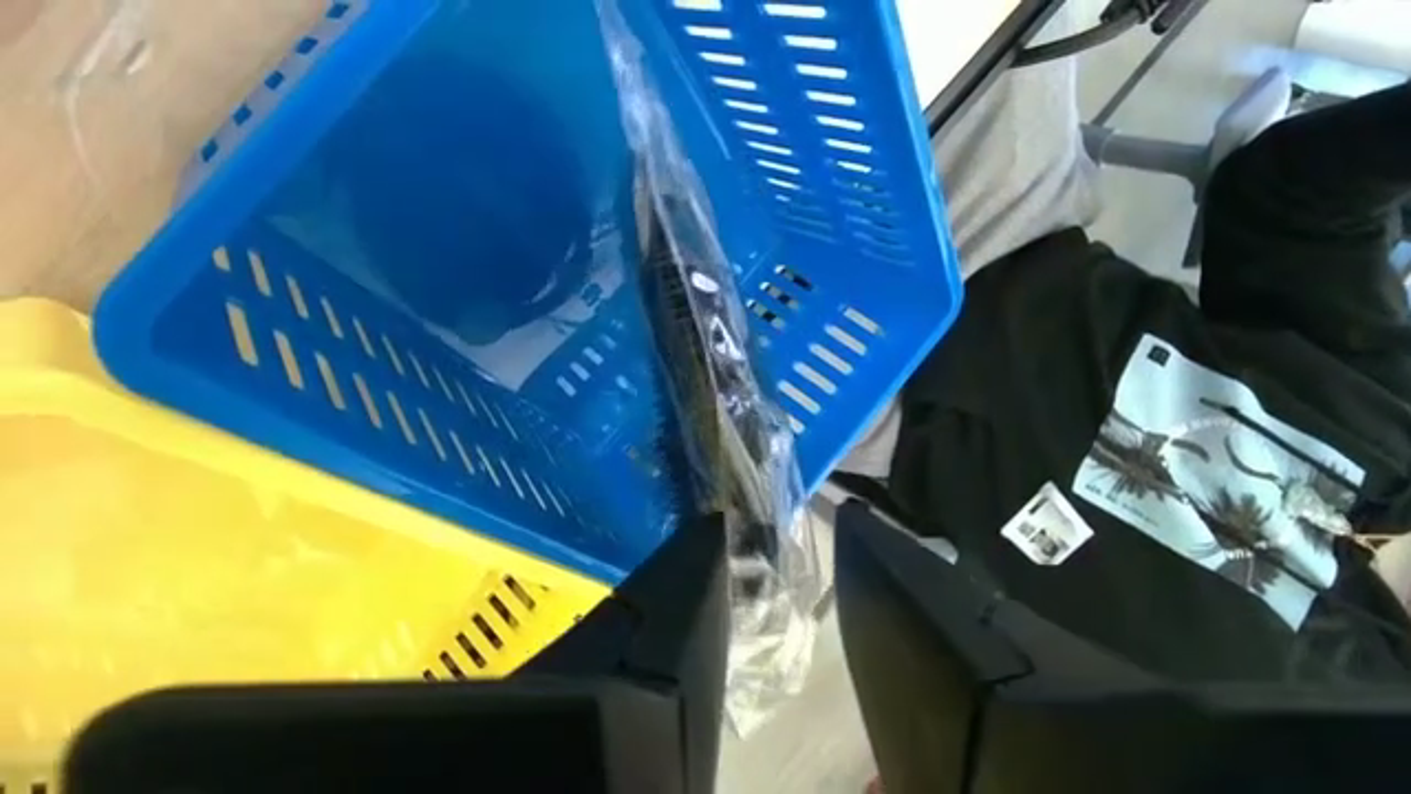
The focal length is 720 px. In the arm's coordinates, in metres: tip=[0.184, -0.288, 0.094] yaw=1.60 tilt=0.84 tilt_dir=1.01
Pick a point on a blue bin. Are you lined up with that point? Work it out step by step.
Blue bin: pixel (369, 307)
Where the gripper would land if it went straight down: (469, 273)
Error right in the picture ≈ -0.024 m
Error up in the picture ≈ 0.008 m (as if seen from straight overhead; perspective puts the point's pixel below the landing spot)
Picture right, in the arm's axes = (cos(yaw), sin(yaw)) = (cos(1.60), sin(1.60)) = (-0.029, 1.000)
Picture up, in the arm's axes = (-sin(yaw), cos(yaw)) = (-1.000, -0.029)
Move = error right × picture right + error up × picture up = -0.024 × (-0.029, 1.000) + 0.008 × (-1.000, -0.029) = (-0.007, -0.024) m
New position = tip + move = (0.184, -0.288) + (-0.007, -0.024) = (0.177, -0.312) m
Length of the move = √((-0.007)² + (-0.024)²) = 0.025 m
Lined up (within 0.02 m)? 0.025 ≥ 0.02, so no
